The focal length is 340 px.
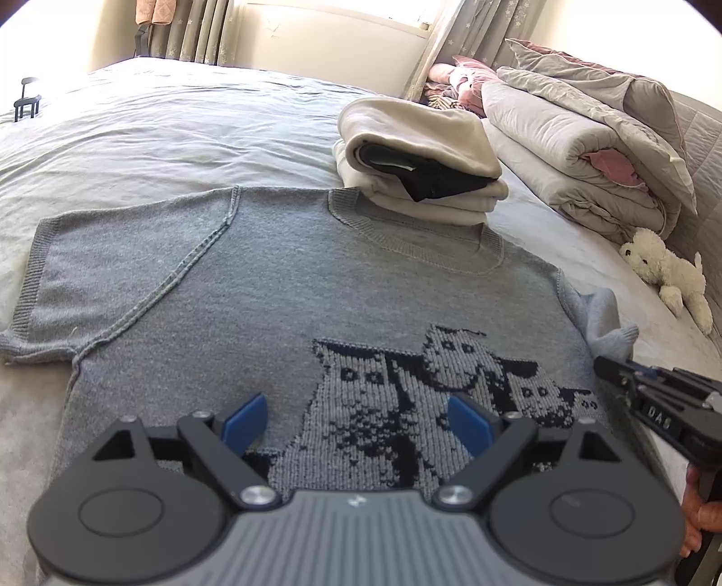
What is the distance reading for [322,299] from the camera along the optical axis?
0.217 metres

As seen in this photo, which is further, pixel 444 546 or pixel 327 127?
pixel 327 127

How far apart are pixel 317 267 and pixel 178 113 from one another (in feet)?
1.574

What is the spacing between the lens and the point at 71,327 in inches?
5.61

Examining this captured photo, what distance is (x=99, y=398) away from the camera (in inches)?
4.93

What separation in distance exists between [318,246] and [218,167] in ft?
0.580

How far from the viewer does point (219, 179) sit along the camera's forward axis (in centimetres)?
30.7

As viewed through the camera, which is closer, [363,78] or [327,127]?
[327,127]

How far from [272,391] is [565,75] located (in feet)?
3.628

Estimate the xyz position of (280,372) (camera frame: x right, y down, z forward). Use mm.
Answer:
(-39, 28, 170)

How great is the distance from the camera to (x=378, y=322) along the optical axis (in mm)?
216

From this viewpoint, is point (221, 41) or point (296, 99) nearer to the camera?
point (296, 99)

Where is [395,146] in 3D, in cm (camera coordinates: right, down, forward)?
(4.0, -16.8, 30.1)

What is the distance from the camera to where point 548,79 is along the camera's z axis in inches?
26.45

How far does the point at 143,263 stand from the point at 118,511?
19.4 cm

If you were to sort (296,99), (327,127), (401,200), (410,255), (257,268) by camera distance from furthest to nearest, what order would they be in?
(296,99) → (327,127) → (401,200) → (410,255) → (257,268)

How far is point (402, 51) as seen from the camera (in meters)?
1.727

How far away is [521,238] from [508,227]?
0.026 metres

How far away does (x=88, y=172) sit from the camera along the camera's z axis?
26.1 cm

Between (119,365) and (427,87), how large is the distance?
2293mm

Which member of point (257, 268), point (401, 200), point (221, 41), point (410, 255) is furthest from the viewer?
point (221, 41)

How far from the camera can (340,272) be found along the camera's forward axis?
242mm

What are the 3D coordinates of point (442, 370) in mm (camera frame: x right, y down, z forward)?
(53, 33, 201)
